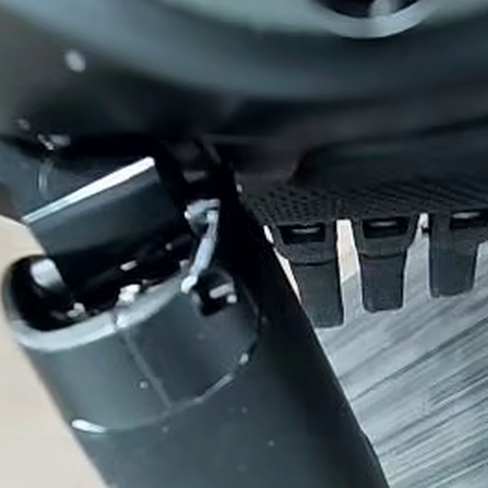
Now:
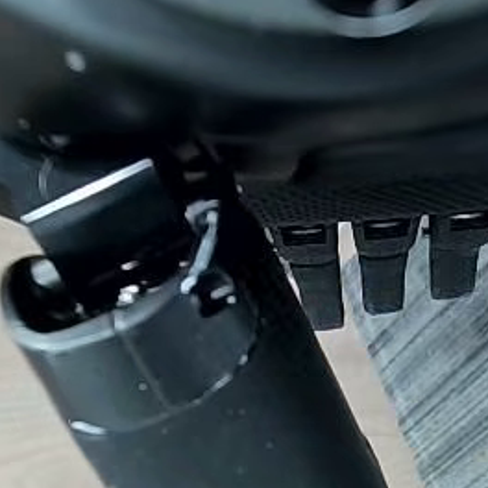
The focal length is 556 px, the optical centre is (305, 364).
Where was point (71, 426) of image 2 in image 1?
on the gripper
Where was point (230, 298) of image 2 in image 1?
on the gripper
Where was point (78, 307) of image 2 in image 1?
on the gripper
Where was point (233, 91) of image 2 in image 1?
on the gripper
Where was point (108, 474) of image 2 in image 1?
on the gripper
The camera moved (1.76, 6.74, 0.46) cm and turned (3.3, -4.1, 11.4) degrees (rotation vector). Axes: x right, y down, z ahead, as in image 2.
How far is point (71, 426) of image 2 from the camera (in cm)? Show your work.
In image 1: it moves with the camera, so can't triangulate
Depth ≈ 6.1 cm
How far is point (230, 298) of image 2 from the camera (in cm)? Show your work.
In image 1: it moves with the camera, so can't triangulate
Depth ≈ 5.7 cm
